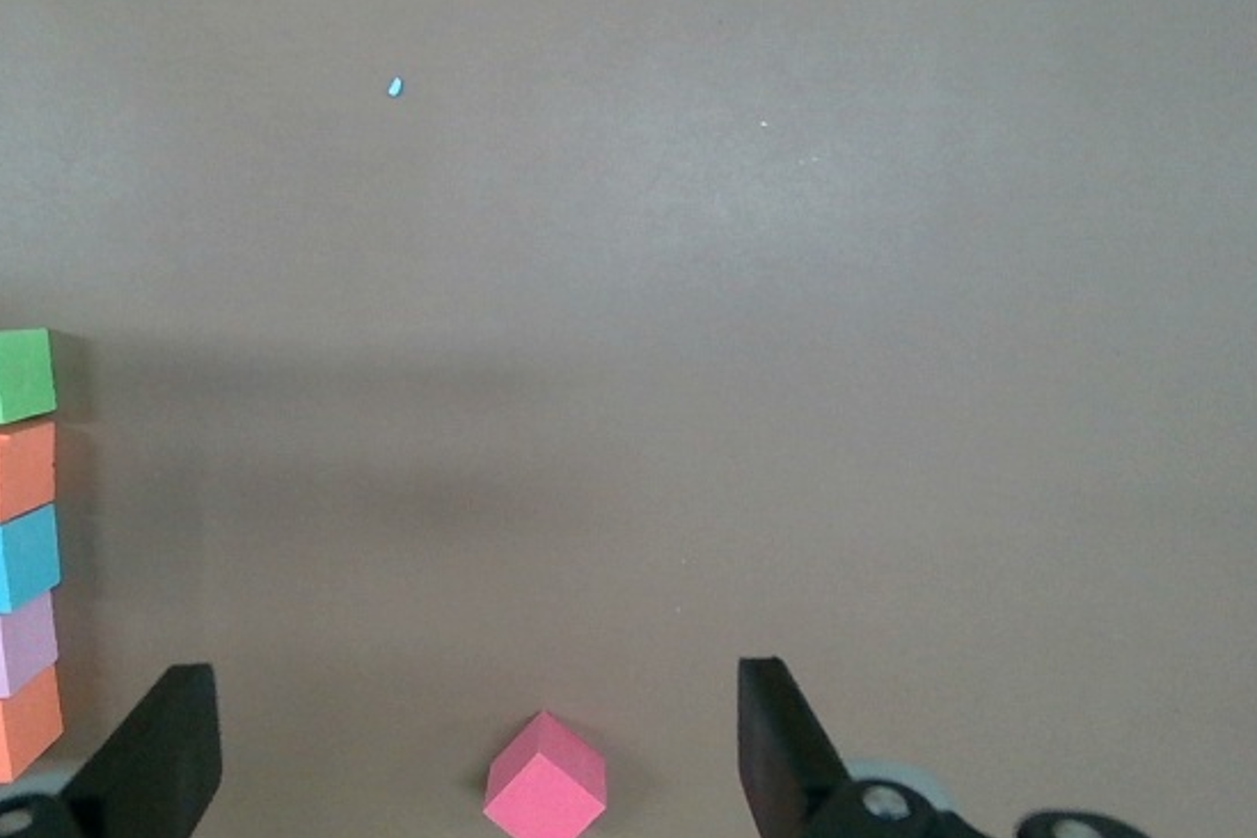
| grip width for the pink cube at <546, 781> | 8 cm. |
